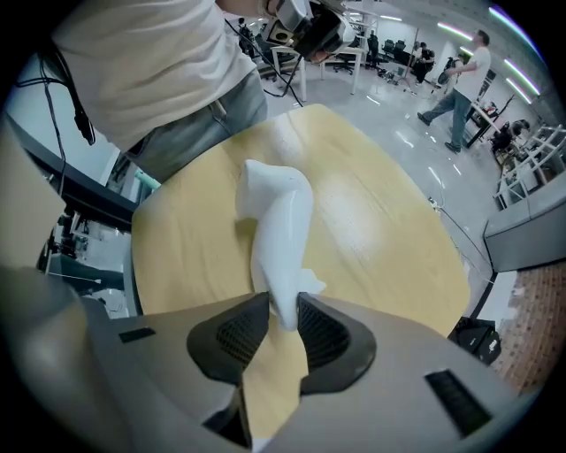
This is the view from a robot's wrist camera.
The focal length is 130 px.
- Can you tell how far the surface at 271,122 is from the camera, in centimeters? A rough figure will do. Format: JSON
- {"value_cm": 27}
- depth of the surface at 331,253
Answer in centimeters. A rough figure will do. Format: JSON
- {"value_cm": 20}
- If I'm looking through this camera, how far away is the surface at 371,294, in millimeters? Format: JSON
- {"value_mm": 176}
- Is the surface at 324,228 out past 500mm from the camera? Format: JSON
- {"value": false}
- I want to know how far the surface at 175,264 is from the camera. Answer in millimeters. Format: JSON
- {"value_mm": 212}
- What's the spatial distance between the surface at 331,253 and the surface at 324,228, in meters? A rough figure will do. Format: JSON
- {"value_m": 0.04}
